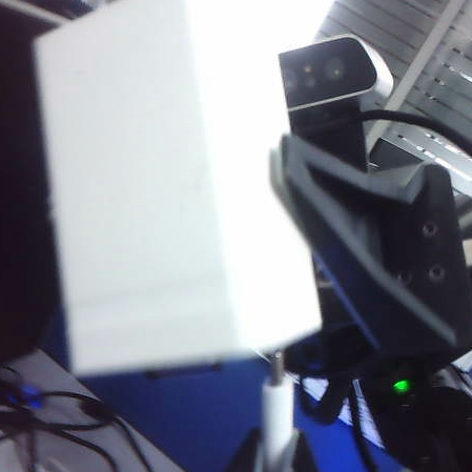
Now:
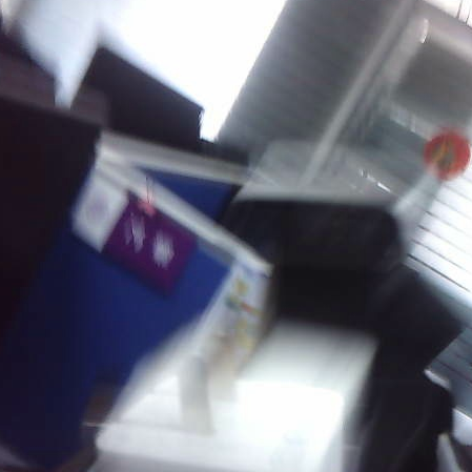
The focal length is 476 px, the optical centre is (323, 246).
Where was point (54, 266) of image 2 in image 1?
hidden
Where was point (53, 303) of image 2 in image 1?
hidden
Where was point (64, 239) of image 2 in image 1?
hidden
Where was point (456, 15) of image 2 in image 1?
out of view
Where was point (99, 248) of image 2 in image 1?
hidden
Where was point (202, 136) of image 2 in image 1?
hidden
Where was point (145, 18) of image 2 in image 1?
out of view
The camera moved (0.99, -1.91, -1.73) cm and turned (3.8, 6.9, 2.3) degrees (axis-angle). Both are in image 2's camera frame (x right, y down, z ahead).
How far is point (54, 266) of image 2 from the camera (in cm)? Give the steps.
Same point in image 1: hidden, so can't triangulate
Estimated depth ≈ 71.6 cm
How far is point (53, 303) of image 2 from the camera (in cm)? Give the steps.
Same point in image 1: hidden, so can't triangulate
Estimated depth ≈ 72.2 cm
